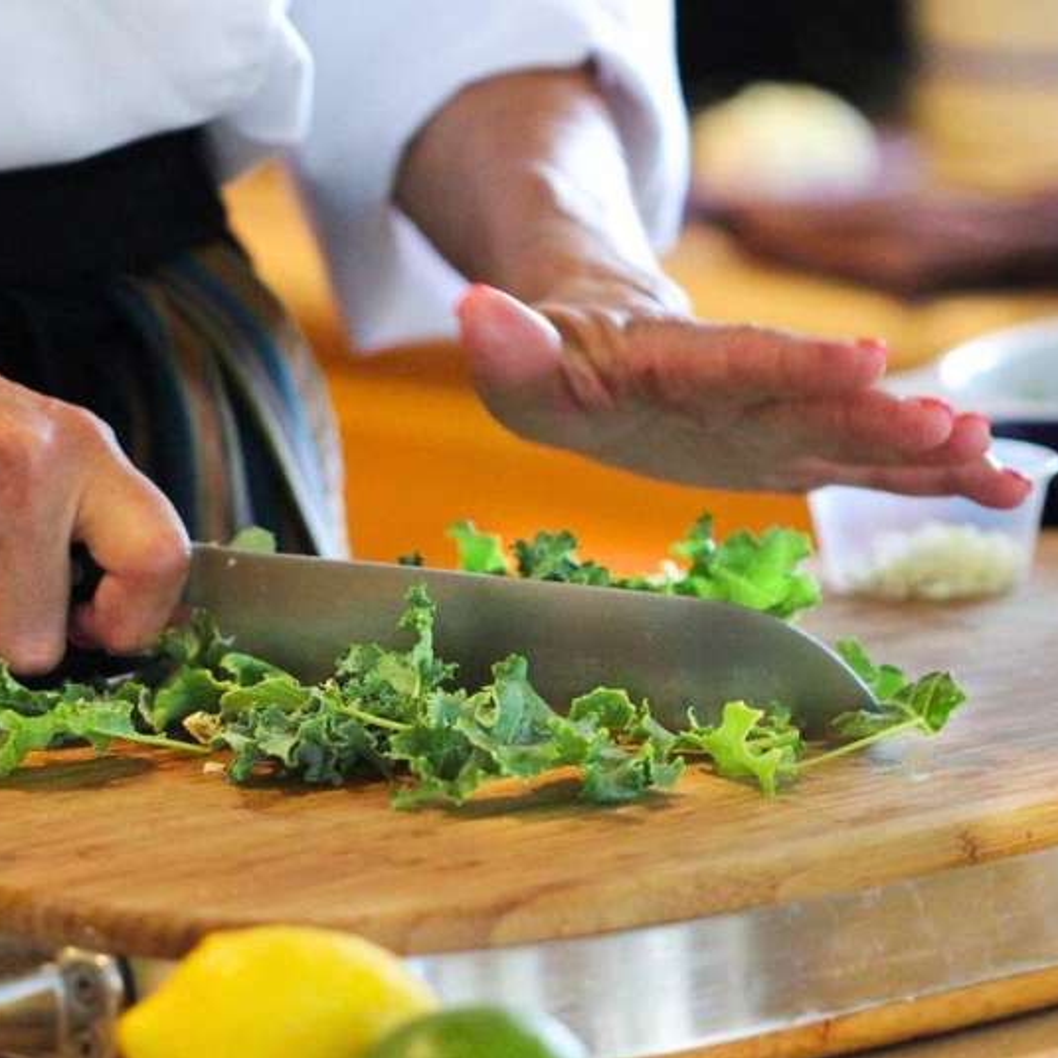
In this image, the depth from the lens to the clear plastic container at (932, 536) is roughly 119.2 cm.
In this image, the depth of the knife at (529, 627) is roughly 101.1 cm.
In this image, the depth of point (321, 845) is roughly 92.2 cm.
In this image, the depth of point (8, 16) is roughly 108.3 cm.
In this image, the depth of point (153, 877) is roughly 90.0 cm.
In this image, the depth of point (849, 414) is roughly 106.2 cm.
